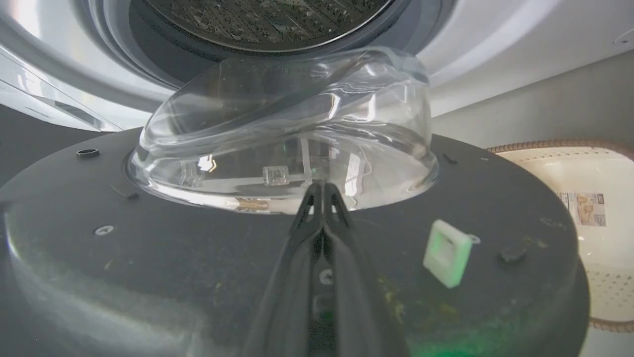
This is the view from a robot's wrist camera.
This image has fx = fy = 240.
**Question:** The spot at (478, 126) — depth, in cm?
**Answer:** Around 54.3 centimeters

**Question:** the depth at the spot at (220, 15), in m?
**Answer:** Around 0.379 meters

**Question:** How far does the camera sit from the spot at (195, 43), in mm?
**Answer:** Around 343 millimeters

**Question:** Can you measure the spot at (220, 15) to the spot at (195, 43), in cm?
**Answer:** Around 7.8 centimeters

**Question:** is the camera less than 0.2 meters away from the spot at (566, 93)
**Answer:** No

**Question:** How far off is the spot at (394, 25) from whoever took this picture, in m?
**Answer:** Around 0.283 meters

